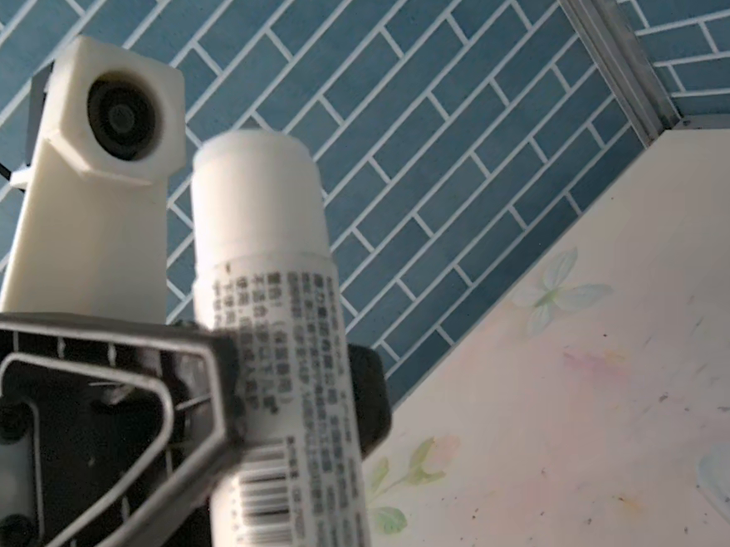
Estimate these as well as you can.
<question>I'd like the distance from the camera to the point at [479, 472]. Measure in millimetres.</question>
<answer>504 millimetres</answer>
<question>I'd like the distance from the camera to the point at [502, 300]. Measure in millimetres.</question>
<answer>669 millimetres</answer>
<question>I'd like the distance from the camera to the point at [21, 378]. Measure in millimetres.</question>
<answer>111 millimetres</answer>
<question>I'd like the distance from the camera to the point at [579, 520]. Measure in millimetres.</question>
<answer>412 millimetres</answer>
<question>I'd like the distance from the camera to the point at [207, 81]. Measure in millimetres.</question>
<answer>588 millimetres</answer>
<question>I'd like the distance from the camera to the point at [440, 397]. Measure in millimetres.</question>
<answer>619 millimetres</answer>
